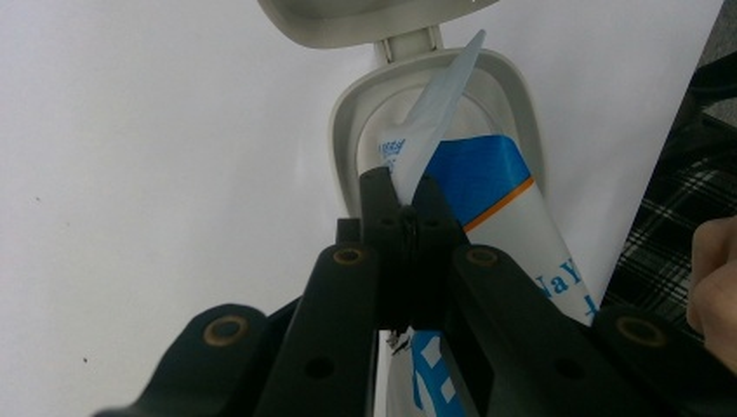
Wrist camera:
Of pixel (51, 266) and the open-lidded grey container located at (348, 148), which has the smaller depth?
the open-lidded grey container located at (348, 148)

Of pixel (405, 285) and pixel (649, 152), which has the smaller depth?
pixel (405, 285)

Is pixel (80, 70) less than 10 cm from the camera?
no

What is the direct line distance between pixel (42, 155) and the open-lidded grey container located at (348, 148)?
about 22.7 cm

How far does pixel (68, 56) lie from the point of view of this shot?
about 22.9 cm

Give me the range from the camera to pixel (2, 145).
about 23.8 cm

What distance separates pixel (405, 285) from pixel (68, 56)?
about 26.4 cm

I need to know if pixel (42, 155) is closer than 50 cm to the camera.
yes

